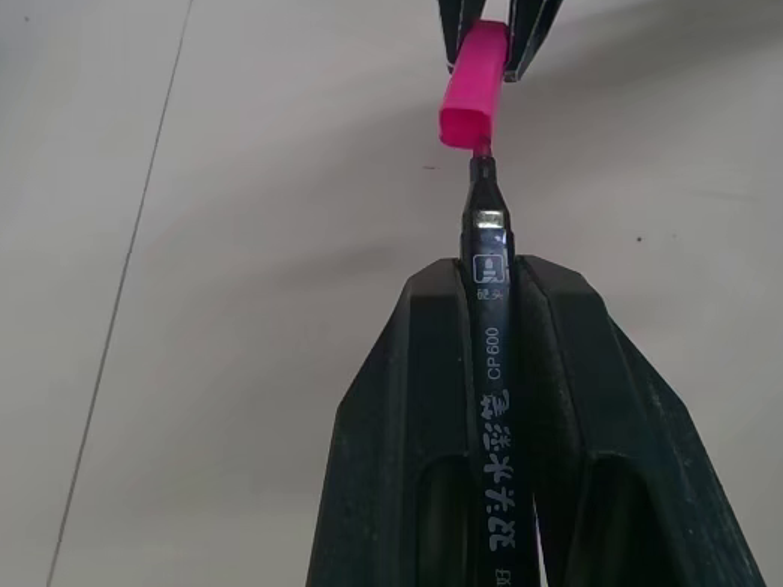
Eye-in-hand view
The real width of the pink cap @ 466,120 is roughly 10 millimetres.
